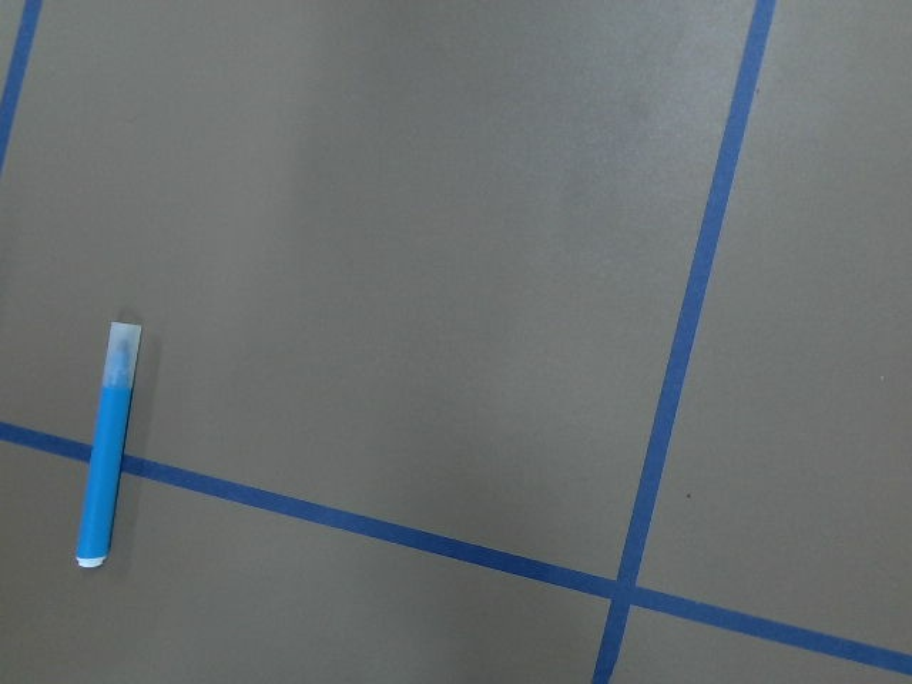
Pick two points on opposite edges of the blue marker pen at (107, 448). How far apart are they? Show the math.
Actual size ≈ 13.1 cm
Opposite edges: (90, 566), (127, 323)
Size in the image = sqrt((127 - 90)^2 + (566 - 323)^2) = 246 px
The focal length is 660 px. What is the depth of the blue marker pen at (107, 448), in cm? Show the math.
Distance from the camera = focal length * actual size / size in the image = 660 * 13.1 / 246 = 35.1 cm
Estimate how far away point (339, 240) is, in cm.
36.0
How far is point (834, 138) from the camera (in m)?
0.34
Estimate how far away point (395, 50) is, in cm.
36.1
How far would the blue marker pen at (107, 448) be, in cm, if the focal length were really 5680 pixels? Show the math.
Distance from the camera = focal length * actual size / size in the image = 5680 * 13.1 / 246 = 302.5 cm
